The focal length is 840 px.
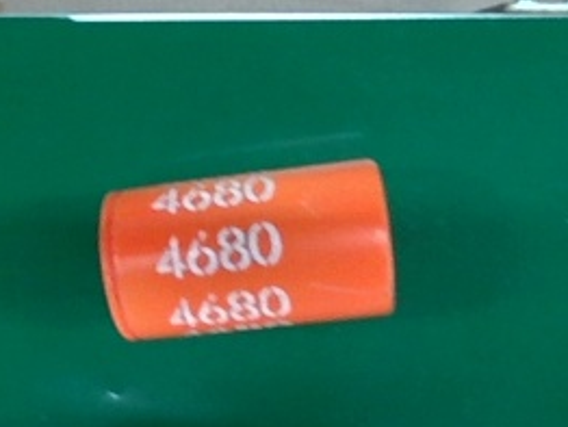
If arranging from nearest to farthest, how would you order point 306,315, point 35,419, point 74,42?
point 306,315, point 74,42, point 35,419

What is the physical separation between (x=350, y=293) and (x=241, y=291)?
2.8 cm

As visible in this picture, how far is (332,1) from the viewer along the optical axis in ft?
1.06

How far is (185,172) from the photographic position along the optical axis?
0.874 feet

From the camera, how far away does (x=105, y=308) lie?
27.4 cm

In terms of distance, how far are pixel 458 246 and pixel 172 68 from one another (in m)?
0.11

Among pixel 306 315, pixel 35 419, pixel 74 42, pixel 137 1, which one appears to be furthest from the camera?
pixel 137 1

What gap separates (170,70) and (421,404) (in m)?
0.14

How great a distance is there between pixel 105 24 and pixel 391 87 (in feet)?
0.30

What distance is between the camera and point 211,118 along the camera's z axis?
0.27 meters

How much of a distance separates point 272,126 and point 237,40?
2.9cm

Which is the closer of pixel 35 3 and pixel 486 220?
pixel 486 220

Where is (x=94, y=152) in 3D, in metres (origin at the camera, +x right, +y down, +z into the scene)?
(-0.061, -0.019, 0.266)

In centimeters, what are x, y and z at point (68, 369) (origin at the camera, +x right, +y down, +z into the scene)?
(-7.3, 5.3, 27.8)

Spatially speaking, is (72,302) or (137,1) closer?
(72,302)

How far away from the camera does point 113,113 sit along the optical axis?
264 millimetres

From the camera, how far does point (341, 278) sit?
8.67 inches

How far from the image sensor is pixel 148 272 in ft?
0.72

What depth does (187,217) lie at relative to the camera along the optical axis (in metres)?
0.22

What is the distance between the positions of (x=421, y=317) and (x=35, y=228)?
0.13 m

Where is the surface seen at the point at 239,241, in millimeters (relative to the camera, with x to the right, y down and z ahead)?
(-12, 7, 219)

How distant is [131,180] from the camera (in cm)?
26.7

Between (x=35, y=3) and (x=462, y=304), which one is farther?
(x=35, y=3)
